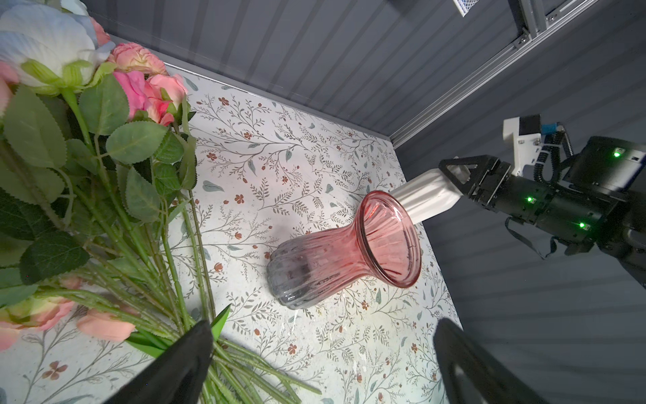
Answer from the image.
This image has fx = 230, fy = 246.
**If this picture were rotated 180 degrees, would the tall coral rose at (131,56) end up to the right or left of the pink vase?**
right

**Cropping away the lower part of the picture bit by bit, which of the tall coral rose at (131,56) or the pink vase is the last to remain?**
the tall coral rose

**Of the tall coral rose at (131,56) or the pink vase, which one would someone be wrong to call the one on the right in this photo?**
the tall coral rose

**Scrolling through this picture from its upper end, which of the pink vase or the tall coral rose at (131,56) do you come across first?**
the tall coral rose

